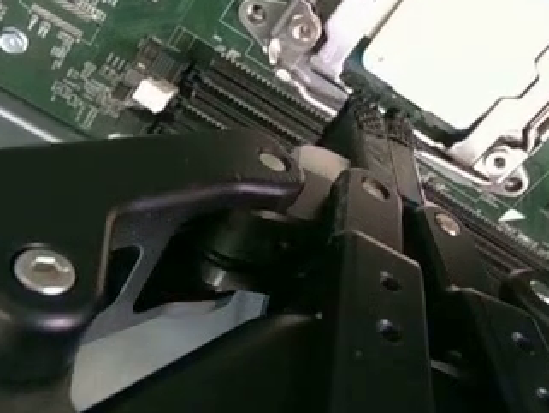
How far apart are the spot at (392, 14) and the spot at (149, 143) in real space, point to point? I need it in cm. 9.6
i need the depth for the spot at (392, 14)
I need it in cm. 17.2
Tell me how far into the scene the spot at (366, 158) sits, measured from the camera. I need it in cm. 13.4
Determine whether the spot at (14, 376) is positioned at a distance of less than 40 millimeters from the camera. No.
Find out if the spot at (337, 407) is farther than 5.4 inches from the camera No.
